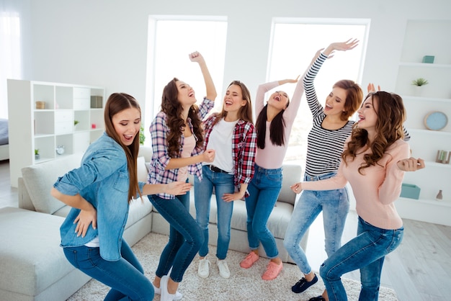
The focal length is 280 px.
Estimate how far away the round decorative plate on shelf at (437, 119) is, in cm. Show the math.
Opposite edges: (423, 120), (448, 120)
Real span ≈ 33.2 cm
Span in the image = 448 − 423 = 25 px
Distance from the camera = focal length × real span / span in the image = 280 × 33.2 / 25 = 371.8 cm
